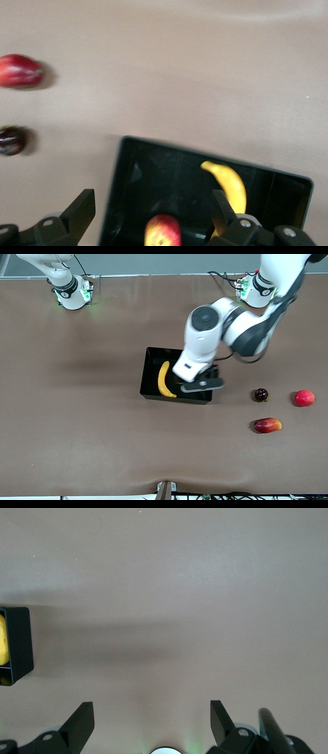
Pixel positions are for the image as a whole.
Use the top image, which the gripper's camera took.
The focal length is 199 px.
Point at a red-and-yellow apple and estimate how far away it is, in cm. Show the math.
Position in the image: (163, 231)
Opposite edges: (145, 229), (180, 229)
Apparent size = 180 - 145 = 35 px
Real size ~ 6.6 cm
Distance from the camera = focal length * real size / apparent size = 199 * 6.6 / 35 = 37.5 cm
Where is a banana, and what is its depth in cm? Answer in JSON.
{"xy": [228, 184], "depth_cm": 37.5}
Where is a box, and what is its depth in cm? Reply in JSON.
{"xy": [153, 179], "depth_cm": 42.4}
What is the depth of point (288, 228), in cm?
9.8
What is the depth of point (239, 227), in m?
0.102
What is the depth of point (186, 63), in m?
0.417
